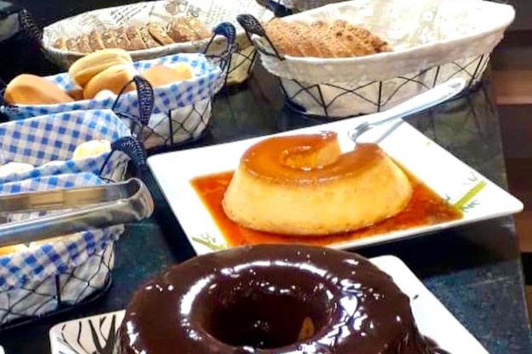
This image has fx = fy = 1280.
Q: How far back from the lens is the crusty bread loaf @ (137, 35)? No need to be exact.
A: 1.6 metres.
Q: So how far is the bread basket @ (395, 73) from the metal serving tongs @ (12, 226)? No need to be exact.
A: 0.5 metres.
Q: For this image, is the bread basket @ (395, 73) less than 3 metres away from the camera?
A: Yes.
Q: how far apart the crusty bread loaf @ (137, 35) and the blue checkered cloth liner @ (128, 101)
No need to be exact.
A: 0.3 metres.
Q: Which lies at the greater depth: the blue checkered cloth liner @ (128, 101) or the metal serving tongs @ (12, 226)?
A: The blue checkered cloth liner.
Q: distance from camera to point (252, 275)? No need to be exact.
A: 1.0 metres.
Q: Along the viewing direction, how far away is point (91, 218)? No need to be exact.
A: 1.1 metres.
